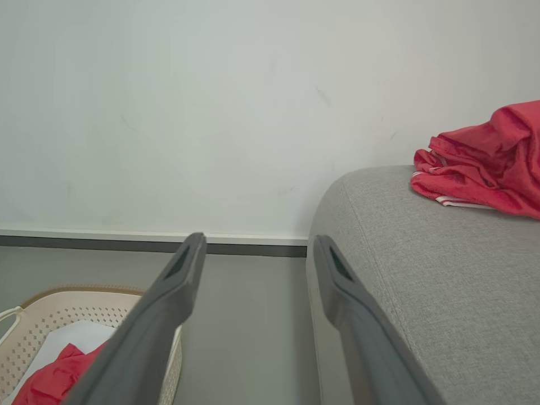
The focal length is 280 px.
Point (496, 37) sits 51 cm from the camera.
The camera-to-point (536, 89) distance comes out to 55 cm.
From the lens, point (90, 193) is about 70 cm away.
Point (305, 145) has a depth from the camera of 62 cm.
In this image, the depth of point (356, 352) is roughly 6 cm.
